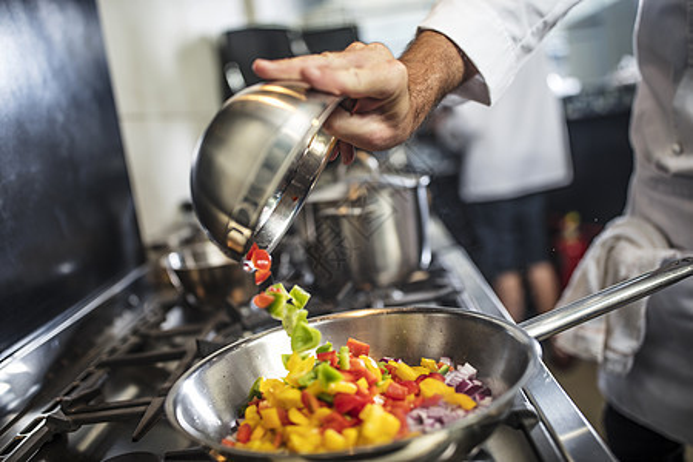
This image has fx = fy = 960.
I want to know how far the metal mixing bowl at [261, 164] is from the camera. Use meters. 0.920 metres
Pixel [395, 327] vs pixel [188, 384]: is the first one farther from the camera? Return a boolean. true
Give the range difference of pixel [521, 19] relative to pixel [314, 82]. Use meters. 0.338 metres
